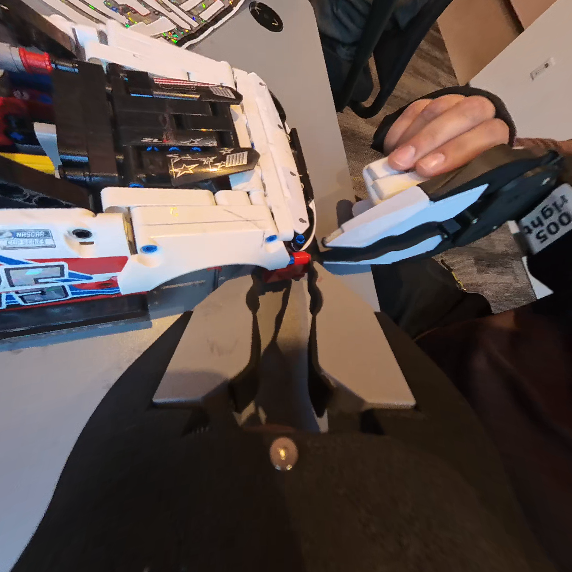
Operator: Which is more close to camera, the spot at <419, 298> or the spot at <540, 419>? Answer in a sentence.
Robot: The spot at <540, 419> is in front.
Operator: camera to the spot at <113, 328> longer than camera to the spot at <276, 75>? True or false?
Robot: false
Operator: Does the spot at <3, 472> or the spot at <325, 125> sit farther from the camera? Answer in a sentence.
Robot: The spot at <325, 125> is the more distant one.
